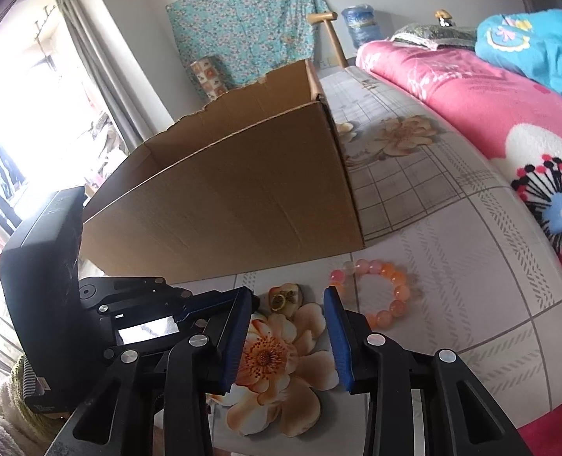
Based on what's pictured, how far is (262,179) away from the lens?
138 millimetres

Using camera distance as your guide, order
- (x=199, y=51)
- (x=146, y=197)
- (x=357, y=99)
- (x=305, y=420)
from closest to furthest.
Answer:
(x=305, y=420), (x=146, y=197), (x=357, y=99), (x=199, y=51)

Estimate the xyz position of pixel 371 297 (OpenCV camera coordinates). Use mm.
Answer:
(61, 46, 149)

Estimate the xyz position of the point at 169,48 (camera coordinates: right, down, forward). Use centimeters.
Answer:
(-102.1, -165.0, 157.2)

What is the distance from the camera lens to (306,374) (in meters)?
0.13

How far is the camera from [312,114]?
105 millimetres

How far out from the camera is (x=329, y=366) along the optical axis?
12.9 cm

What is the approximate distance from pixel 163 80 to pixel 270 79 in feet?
6.01

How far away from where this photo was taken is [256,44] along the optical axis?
163.9 centimetres

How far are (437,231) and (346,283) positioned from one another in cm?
7.9

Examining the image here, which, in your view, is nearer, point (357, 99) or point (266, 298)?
point (266, 298)

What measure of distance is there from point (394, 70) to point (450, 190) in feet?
1.42

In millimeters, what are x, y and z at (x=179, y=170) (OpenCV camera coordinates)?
(-62, -36, 135)

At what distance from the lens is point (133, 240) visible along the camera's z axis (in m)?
0.20

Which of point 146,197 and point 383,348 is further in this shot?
point 146,197

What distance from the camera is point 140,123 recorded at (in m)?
1.55

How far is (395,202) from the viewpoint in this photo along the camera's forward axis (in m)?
0.19

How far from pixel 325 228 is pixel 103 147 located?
230.4cm

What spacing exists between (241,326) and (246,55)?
227.1 centimetres

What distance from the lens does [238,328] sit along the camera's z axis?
0.289ft

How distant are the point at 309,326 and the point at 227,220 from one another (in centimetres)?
9.3

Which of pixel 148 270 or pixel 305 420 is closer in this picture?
pixel 305 420

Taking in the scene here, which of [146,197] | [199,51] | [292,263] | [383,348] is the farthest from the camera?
[199,51]
